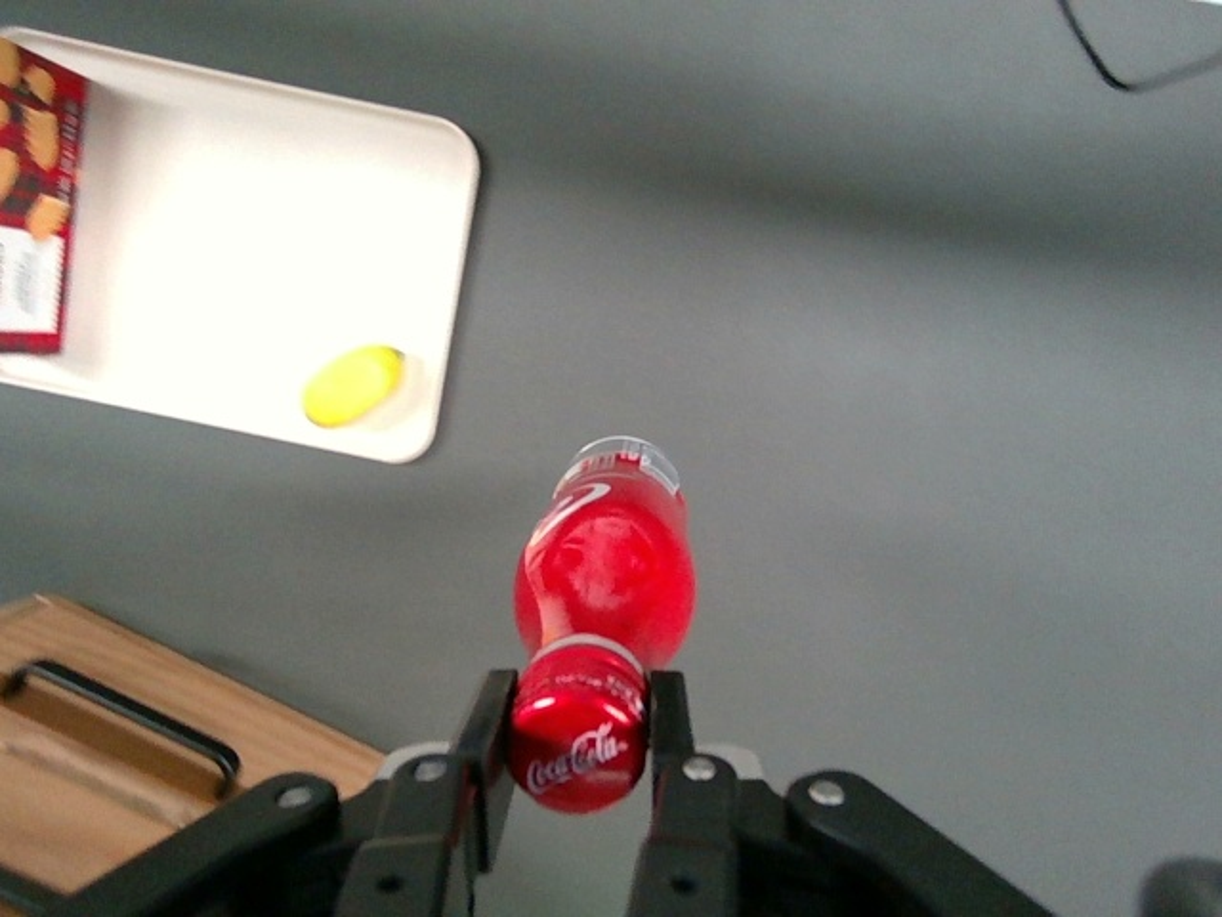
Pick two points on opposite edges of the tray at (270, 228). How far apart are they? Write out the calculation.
Actual size ≈ 27.0 cm
Edge pixels: (179, 417), (249, 79)
Size in the image = √((249 - 179)² + (417 - 79)²) = 345 px
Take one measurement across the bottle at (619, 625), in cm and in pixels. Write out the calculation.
Actual size ≈ 4.5 cm
Edge pixels: (515, 622), (687, 627)
Size in the image = √((687 - 515)² + (627 - 622)²) = 172 px
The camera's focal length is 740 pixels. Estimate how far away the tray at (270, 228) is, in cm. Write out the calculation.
Depth = focal length × actual size / size in the image = 740 × 27.0 / 345 = 57.9 cm
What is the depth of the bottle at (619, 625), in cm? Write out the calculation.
Depth = focal length × actual size / size in the image = 740 × 4.5 / 172 = 19.4 cm
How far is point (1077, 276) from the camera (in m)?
0.572
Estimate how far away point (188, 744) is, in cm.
50.4
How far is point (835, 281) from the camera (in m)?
0.574
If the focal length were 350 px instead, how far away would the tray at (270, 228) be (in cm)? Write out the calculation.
Depth = focal length × actual size / size in the image = 350 × 27.0 / 345 = 27.4 cm
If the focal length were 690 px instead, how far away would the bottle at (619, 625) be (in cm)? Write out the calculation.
Depth = focal length × actual size / size in the image = 690 × 4.5 / 172 = 18.1 cm
